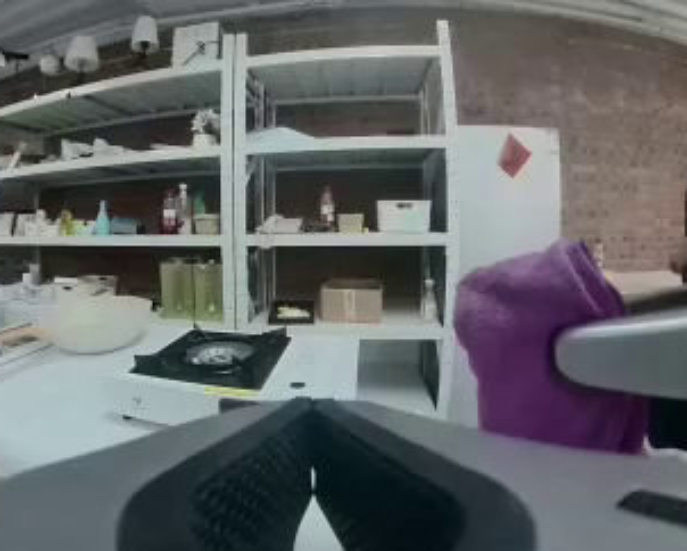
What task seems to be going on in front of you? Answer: A purple cloth is being held up by another gripper, so it seems to be a cloth-handling task.
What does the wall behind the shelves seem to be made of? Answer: The wall seems to be made of brick.
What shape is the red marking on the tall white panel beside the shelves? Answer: A diamond
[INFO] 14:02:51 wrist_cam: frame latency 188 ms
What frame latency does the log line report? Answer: The log line reports a frame latency of 188 ms.
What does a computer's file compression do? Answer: It encodes a file's data so that it takes up less storage space.
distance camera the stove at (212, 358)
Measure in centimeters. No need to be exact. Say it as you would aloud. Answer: fifty-five centimetres
